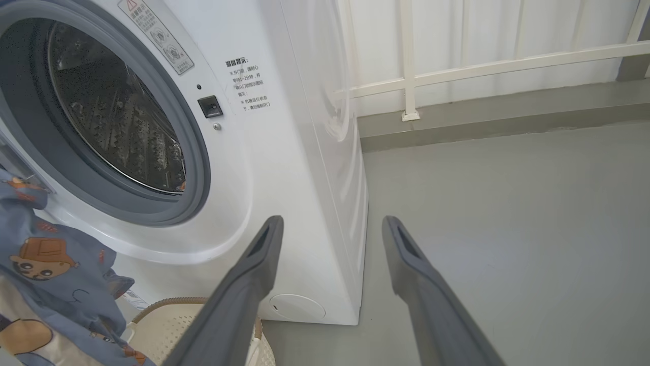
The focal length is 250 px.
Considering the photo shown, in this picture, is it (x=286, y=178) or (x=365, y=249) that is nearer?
(x=286, y=178)

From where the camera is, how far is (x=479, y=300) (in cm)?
47.6

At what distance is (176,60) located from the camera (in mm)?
249

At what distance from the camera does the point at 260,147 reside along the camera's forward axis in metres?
0.27

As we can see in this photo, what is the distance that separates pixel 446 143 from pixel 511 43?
0.40 metres

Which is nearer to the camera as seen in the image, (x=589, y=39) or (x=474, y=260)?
(x=474, y=260)

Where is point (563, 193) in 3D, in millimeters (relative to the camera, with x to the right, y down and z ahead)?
(623, 35, 627)

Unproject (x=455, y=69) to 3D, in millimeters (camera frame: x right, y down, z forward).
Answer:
(487, -417, 920)

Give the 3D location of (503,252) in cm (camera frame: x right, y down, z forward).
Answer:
(39.6, 16.0, 54.3)

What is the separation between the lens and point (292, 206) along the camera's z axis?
31.3 cm

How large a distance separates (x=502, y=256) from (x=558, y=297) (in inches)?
4.55

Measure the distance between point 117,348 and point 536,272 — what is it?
0.71 m

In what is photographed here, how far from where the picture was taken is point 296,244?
35.4cm

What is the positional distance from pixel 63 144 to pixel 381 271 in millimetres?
665

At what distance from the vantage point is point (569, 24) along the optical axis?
787 mm

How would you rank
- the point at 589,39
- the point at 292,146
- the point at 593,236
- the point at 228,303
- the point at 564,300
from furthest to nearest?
1. the point at 589,39
2. the point at 593,236
3. the point at 564,300
4. the point at 292,146
5. the point at 228,303

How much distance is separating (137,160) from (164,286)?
0.27 meters

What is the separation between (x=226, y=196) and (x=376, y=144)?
2.478 feet

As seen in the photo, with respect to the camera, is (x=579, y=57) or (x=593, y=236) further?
(x=579, y=57)

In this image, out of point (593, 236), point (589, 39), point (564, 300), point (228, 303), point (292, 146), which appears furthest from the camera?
point (589, 39)

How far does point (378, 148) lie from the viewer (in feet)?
3.31

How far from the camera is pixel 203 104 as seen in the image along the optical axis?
272mm

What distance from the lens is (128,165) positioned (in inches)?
19.46
